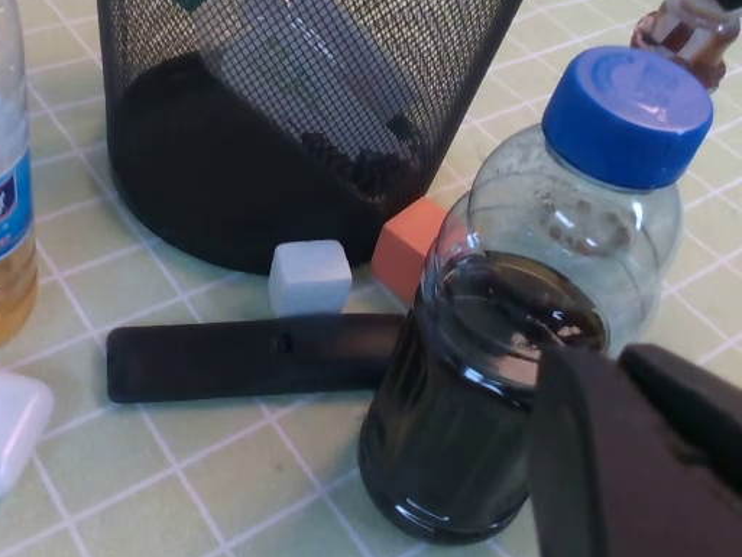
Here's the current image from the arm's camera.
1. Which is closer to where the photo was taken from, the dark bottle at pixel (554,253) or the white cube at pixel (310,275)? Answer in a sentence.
When the dark bottle at pixel (554,253) and the white cube at pixel (310,275) are compared by distance to the camera, the closer is the dark bottle.
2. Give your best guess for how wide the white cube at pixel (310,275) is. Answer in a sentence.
A grasp on the white cube at pixel (310,275) requires a jaw opening of about 3.8cm.
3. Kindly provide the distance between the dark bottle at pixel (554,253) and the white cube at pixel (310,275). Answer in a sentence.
The white cube at pixel (310,275) lies at a distance from the dark bottle at pixel (554,253) of about 16.4cm.
